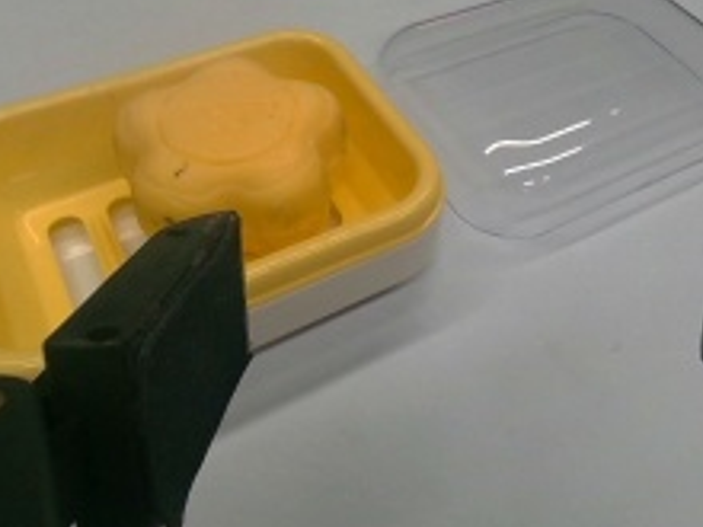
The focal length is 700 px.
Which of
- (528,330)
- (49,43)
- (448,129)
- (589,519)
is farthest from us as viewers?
(49,43)

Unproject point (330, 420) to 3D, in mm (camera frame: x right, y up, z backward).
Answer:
(-5, -41, -186)

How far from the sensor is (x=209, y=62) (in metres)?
0.219

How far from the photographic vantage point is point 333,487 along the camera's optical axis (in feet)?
0.578

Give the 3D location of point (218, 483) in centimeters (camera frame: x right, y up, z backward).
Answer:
(-3.2, -5.4, -17.7)

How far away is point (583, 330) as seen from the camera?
202 millimetres

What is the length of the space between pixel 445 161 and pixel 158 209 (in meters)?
0.107

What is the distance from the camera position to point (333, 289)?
0.185 meters

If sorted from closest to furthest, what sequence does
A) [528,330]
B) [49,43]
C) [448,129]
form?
1. [528,330]
2. [448,129]
3. [49,43]

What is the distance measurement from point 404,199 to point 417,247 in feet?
0.049

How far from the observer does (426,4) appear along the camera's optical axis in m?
0.299

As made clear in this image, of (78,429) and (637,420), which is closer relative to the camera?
(78,429)

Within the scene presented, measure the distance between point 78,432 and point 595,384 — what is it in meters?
0.156

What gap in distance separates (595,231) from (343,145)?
3.52 inches

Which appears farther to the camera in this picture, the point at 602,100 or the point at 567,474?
the point at 602,100

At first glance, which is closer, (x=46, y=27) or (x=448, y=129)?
(x=448, y=129)

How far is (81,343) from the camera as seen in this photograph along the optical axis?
6.8 centimetres

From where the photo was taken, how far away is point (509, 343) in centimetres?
20.0

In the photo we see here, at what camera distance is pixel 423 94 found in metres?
0.263

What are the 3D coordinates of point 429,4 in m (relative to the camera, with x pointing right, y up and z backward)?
(0.035, 0.115, -0.299)

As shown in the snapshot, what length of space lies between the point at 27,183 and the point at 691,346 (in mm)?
203

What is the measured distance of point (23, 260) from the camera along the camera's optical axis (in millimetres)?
205

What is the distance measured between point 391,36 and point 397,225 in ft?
0.438
